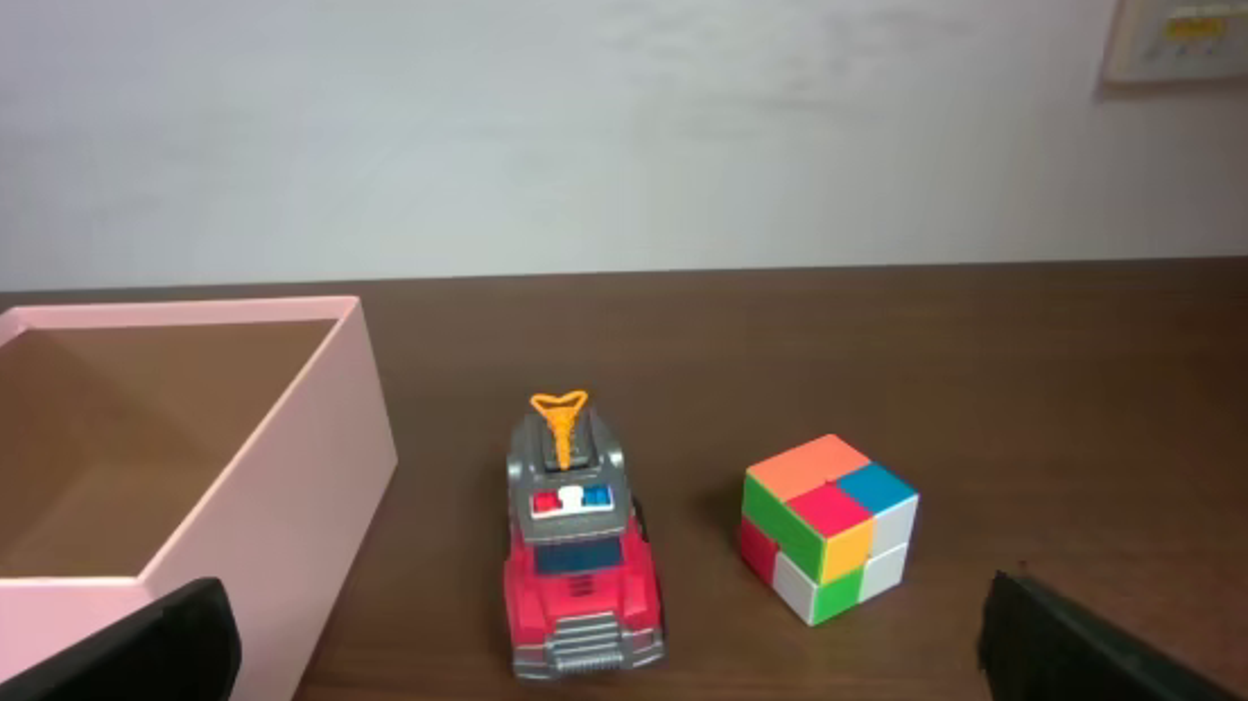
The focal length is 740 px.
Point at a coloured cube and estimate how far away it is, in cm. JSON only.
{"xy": [826, 530], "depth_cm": 27.7}
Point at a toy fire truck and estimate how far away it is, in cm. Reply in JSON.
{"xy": [584, 604], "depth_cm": 26.0}
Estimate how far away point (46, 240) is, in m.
0.652
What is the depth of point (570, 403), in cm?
31.5
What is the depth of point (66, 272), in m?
0.669
